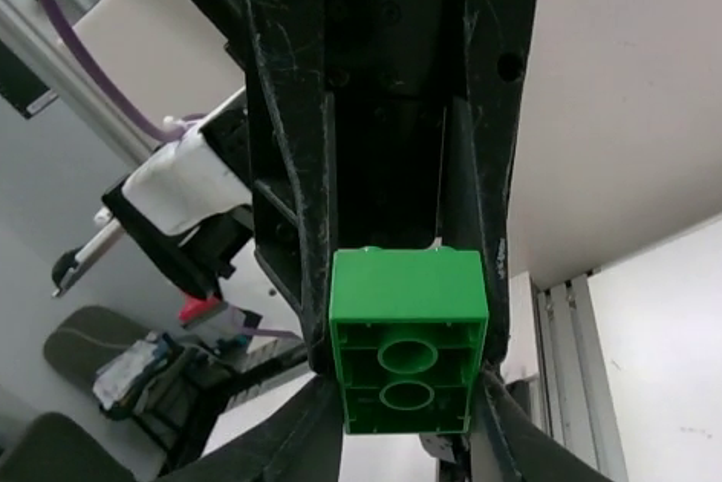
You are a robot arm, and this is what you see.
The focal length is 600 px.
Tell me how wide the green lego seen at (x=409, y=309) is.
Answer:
Roughly 3.1 cm.
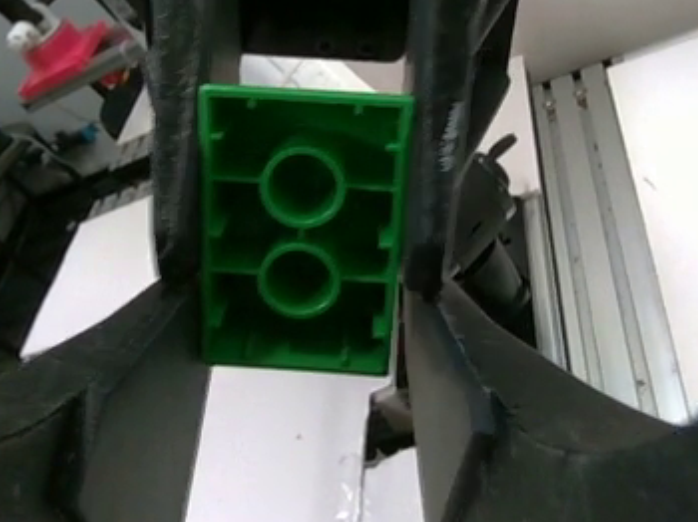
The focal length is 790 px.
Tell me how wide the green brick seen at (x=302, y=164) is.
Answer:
Roughly 3.0 cm.
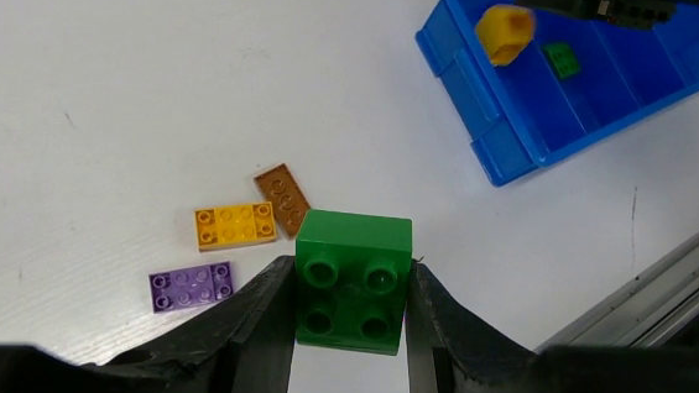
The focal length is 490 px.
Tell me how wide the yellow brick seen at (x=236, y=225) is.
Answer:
Roughly 3.3 cm.
